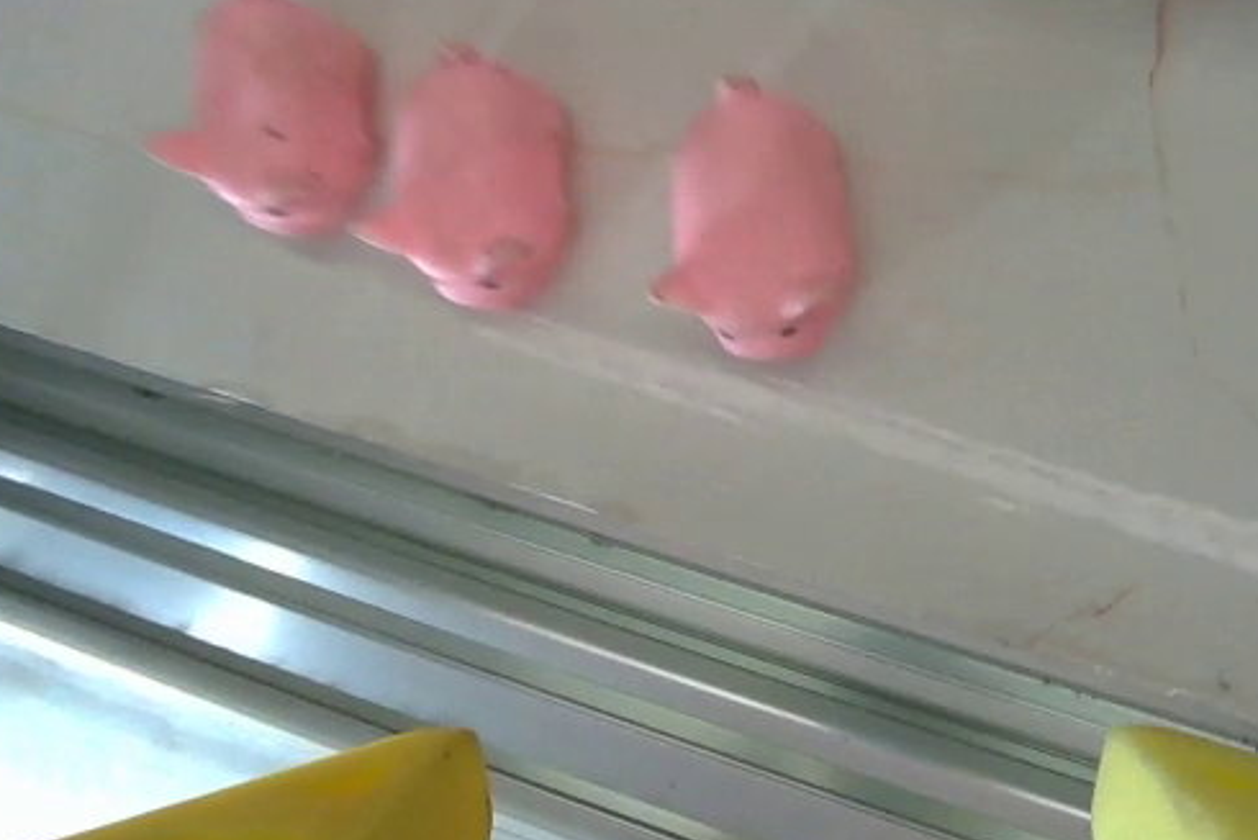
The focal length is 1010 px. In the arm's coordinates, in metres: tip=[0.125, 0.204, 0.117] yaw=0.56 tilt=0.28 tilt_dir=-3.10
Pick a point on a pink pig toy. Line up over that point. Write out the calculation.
Pink pig toy: pixel (283, 137)
Spot straight below the gripper: (931, 417)
Offset right in the image ≈ -0.119 m
Offset up in the image ≈ 0.052 m
Image right, in the arm's axes = (cos(yaw), sin(yaw)) = (cos(0.56), sin(0.56)) = (0.847, 0.531)
Image up, in the arm's axes = (-sin(yaw), cos(yaw)) = (-0.531, 0.847)
Move = offset right · image right + offset up · image up = -0.119 · (0.847, 0.531) + 0.052 · (-0.531, 0.847) = (-0.128, -0.019) m
Goal = tip + move = (0.125, 0.204) + (-0.128, -0.019) = (-0.003, 0.185) m
Length of the move = √((-0.128)² + (-0.019)²) = 0.129 m
Lined up before the move (within 0.02 m)? 0.129 ≥ 0.02, so no
